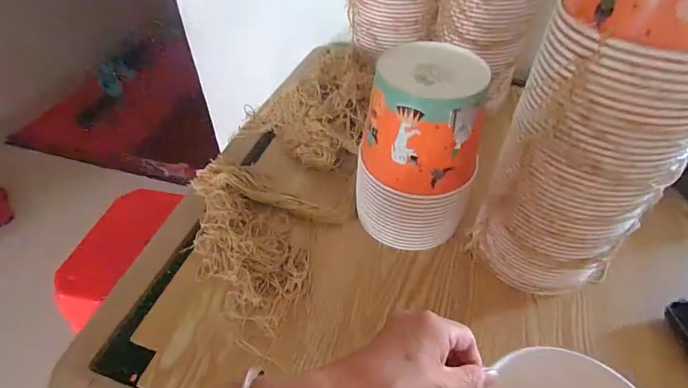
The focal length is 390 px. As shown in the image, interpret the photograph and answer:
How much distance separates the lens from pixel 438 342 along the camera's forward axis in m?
0.28

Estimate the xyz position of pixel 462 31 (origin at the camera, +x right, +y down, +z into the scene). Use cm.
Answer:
(20.6, -28.2, 67.9)

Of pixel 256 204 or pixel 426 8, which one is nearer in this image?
pixel 256 204

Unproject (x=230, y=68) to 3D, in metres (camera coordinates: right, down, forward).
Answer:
(-0.265, -0.292, 0.911)

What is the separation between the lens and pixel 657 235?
1.904 ft

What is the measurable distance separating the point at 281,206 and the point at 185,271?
161mm

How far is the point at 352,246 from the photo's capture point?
0.57m

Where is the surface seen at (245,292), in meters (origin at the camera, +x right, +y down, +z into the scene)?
(-0.127, 0.127, 0.503)

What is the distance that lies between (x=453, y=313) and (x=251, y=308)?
25.9cm

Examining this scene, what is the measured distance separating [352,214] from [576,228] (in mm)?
298

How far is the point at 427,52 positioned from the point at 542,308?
1.196 ft

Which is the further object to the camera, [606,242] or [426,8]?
[426,8]

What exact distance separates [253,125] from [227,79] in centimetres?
20.7

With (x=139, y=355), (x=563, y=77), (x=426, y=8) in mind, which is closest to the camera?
(x=563, y=77)

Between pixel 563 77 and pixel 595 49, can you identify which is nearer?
pixel 595 49

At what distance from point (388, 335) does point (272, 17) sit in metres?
0.79

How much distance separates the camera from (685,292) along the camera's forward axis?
20.31 inches

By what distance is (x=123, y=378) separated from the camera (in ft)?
1.48

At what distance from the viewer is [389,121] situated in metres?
0.45

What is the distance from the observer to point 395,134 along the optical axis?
45.2 cm

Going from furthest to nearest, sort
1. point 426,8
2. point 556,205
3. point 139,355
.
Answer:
point 426,8
point 139,355
point 556,205

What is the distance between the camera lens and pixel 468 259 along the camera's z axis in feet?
1.82

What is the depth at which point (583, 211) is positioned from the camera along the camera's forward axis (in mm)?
407
